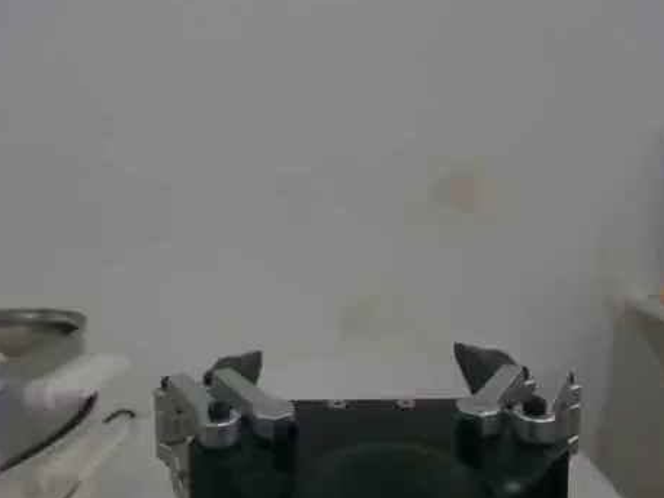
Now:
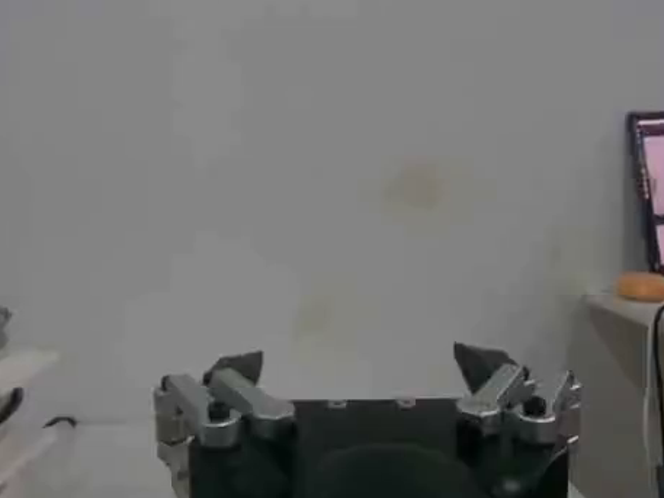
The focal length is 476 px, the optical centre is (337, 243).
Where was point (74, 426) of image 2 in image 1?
[133, 419]
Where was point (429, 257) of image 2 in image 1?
[470, 262]
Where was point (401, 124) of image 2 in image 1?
[443, 131]
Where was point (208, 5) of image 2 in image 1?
[255, 20]
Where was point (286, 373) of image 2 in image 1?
[327, 373]
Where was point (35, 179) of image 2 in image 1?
[96, 189]
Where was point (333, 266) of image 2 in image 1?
[376, 271]
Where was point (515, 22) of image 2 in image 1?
[558, 26]
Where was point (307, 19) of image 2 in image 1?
[350, 31]
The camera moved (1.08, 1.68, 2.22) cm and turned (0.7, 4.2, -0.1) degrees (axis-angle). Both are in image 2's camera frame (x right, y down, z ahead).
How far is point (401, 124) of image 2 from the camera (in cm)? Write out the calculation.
Same point in image 1: (443, 131)
Lens distortion: small
Without the rotation = (443, 131) rotated by (-0.7, -4.2, 0.1) degrees = (407, 139)
Disparity in y = 139 - 124 = 15 px
Pixels from centre = 139 - 243 = -104 px
Depth = (focal length · move down - pixels from centre · move ahead) / disparity = (476 · 1.68 - (-104) · 2.22) / 15 = (799.68 - (-230.88)) / 15 = 1030.56 / 15 = 68.7 cm
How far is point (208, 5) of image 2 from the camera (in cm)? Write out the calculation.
Same point in image 1: (255, 20)
Lens distortion: small
Without the rotation = (255, 20) rotated by (-0.7, -4.2, 0.1) degrees = (220, 24)
Disparity in y = 24 - 5 = 19 px
Pixels from centre = 24 - 243 = -219 px
Depth = (focal length · move down - pixels from centre · move ahead) / disparity = (476 · 1.68 - (-219) · 2.22) / 19 = (799.68 - (-486.18)) / 19 = 1285.86 / 19 = 67.7 cm
